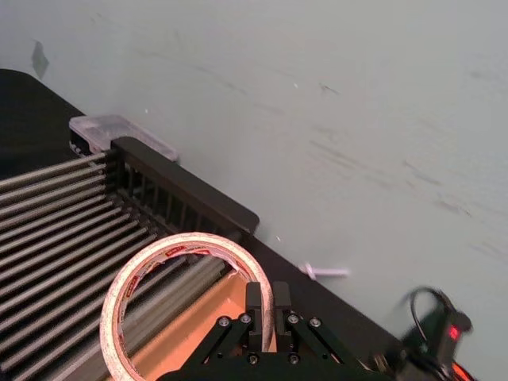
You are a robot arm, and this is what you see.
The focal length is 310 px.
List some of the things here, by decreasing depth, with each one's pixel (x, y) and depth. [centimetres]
clear plastic box: [98, 132], 46.7 cm
white plastic part: [306, 268], 40.6 cm
black metal roller rack: [67, 229], 35.5 cm
black electronic device: [433, 359], 28.3 cm

